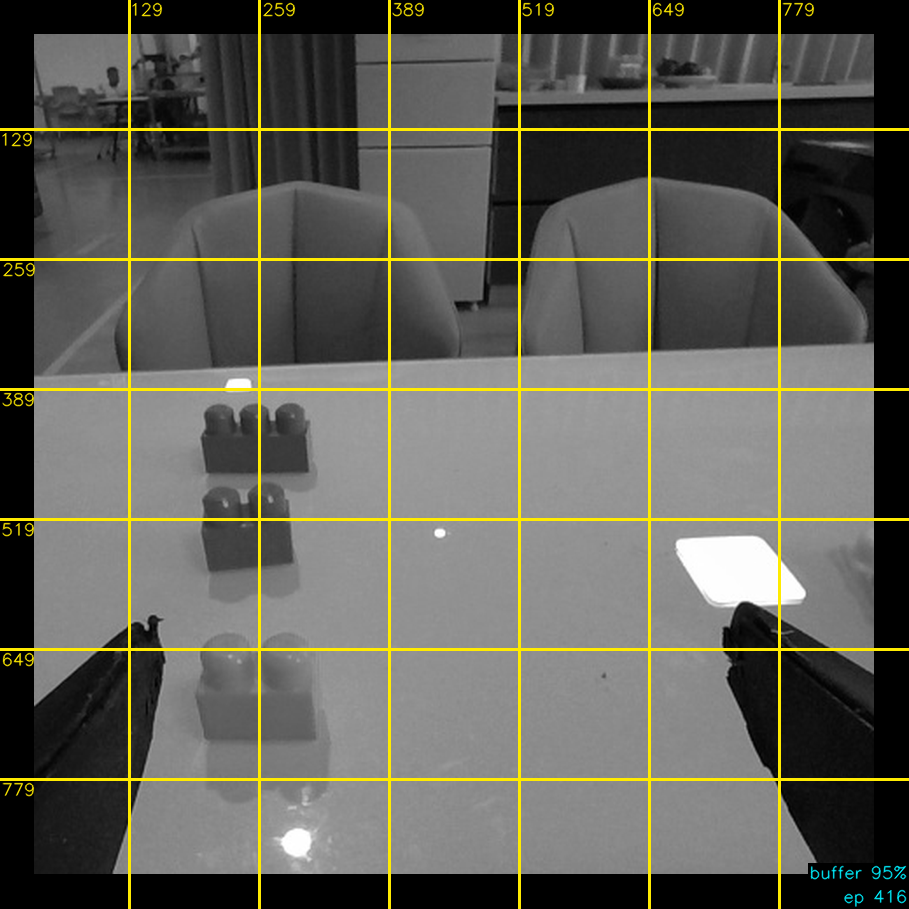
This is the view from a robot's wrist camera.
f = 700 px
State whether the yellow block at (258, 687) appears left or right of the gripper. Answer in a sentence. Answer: Aligning the TCP with the yellow block at (258, 687) requires a shift to the left.
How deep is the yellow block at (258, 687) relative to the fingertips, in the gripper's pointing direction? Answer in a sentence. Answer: Looking down the gripper's axis, the fingertips are behind the yellow block at (258, 687) by 0.186 m.
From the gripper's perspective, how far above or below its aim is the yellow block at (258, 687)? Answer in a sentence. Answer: Viewed through the wrist-mounted camera, the yellow block at (258, 687) is displaced vertically from the gripper's boresight by 0.220 m down.
